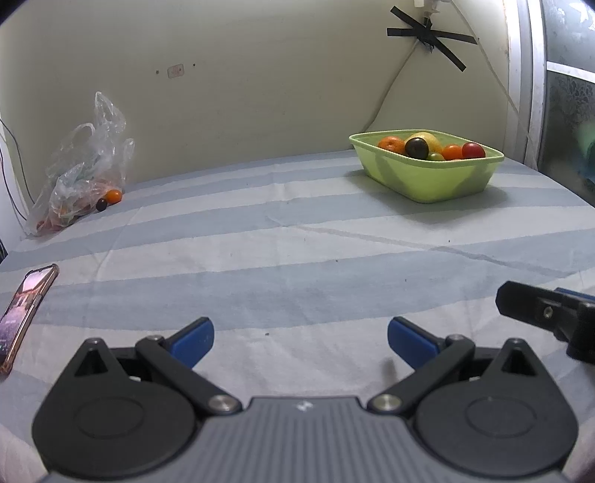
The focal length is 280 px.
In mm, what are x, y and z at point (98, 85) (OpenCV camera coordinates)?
(-418, -333, 401)

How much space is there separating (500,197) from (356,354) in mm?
291

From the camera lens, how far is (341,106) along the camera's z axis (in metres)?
0.49

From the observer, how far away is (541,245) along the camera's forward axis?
0.647 feet

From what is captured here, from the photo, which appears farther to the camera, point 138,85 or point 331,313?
point 138,85

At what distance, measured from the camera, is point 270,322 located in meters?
0.17

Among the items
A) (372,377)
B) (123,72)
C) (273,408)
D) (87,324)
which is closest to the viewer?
(273,408)

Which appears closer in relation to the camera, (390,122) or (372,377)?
(372,377)

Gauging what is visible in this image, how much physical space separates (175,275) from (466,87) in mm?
652

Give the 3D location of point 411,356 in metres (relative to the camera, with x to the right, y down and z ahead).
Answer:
(0.049, 0.049, 0.105)

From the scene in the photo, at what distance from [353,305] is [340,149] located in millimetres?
434

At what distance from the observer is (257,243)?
25.2 cm

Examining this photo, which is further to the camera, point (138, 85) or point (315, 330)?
point (138, 85)

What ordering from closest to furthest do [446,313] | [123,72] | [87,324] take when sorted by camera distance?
[446,313] → [87,324] → [123,72]

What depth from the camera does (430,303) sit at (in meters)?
0.17

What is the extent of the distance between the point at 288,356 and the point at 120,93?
585mm

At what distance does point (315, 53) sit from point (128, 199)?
436 mm

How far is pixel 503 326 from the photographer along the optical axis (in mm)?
141

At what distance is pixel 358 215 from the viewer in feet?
0.90

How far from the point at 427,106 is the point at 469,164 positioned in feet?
1.09

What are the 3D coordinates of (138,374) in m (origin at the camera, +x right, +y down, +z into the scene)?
(-0.057, 0.046, 0.078)

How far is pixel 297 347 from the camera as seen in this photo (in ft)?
0.51

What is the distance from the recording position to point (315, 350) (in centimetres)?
15.2
